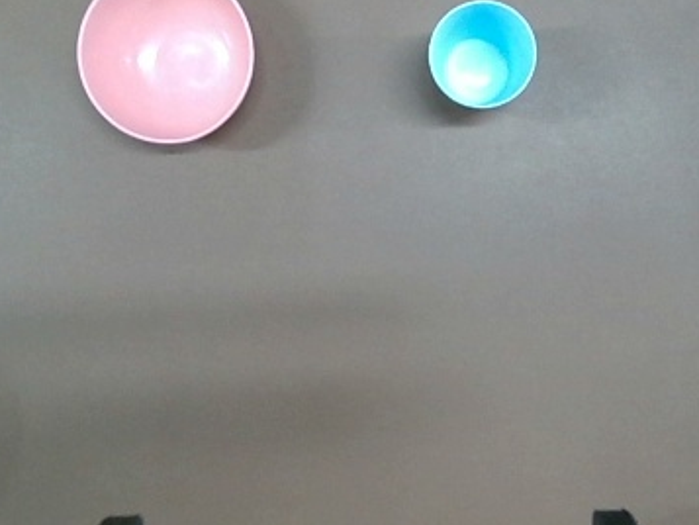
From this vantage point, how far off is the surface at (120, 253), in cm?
66
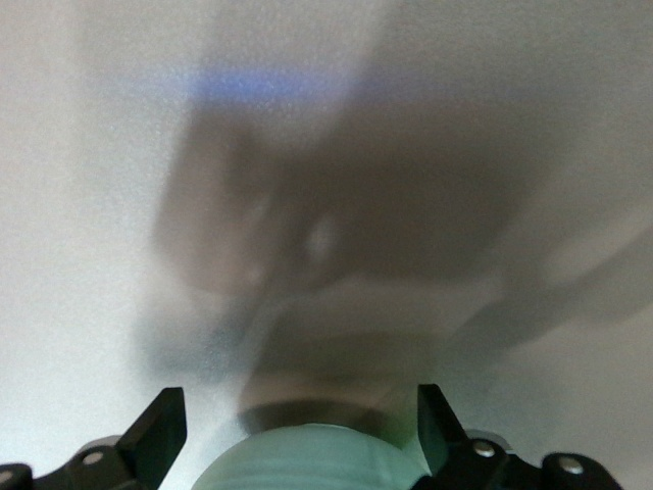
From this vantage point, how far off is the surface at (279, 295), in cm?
14
